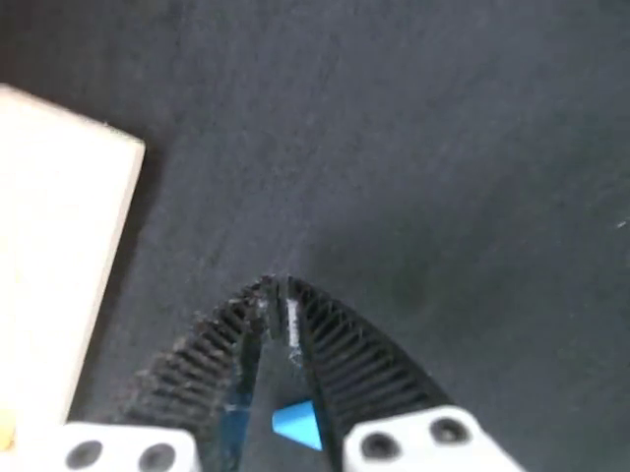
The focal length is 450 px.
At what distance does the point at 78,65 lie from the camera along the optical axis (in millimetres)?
121

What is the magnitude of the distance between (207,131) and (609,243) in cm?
13.2

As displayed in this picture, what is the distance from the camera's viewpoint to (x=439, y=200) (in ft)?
0.452

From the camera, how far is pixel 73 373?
14.5cm

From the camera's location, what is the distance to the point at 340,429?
3.21 inches

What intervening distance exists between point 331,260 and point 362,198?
0.073 ft

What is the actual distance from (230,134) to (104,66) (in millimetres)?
37

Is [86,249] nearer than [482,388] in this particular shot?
Yes

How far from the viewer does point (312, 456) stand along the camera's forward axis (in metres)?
0.165

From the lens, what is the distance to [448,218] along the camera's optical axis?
0.459 feet

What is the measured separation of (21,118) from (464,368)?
0.520ft

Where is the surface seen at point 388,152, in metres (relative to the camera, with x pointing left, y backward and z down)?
(-0.024, -0.133, -0.023)

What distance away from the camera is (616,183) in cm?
14.0

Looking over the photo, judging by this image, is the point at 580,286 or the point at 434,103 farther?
the point at 580,286

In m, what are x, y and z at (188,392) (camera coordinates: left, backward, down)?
(0.024, -0.089, 0.032)

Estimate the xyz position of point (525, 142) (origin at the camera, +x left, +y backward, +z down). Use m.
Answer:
(-0.065, -0.134, -0.026)

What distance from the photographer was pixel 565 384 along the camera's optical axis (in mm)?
162

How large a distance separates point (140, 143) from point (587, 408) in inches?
7.10

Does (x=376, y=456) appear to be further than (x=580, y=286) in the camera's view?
No

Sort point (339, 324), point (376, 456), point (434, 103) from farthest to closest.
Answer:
point (434, 103) → point (339, 324) → point (376, 456)

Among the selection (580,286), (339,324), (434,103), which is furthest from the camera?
(580,286)

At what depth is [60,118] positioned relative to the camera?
12.4 centimetres

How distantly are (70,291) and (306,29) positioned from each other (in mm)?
105
